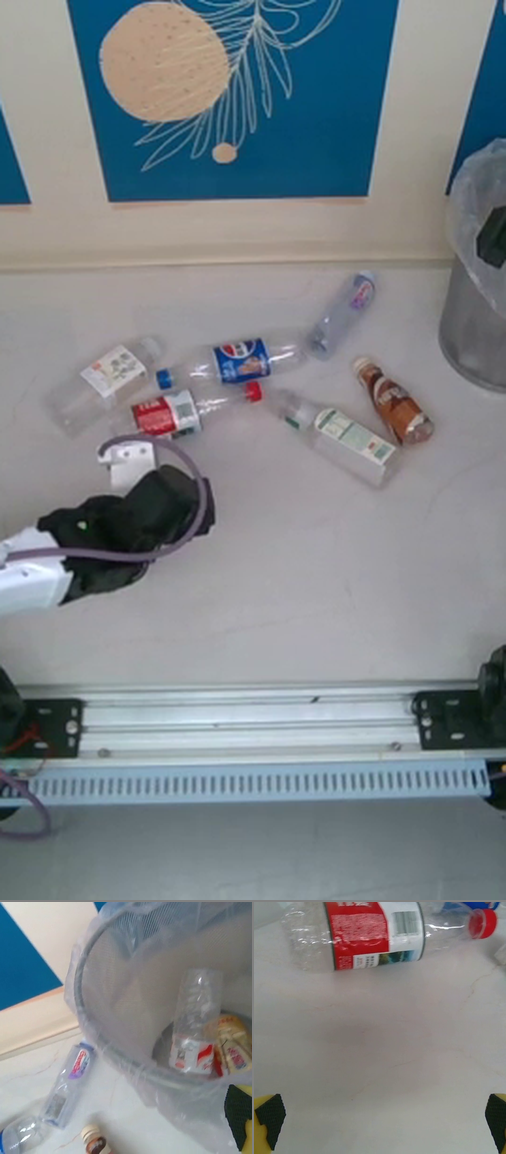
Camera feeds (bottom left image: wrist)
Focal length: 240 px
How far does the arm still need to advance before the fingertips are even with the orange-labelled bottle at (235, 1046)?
0.231 m
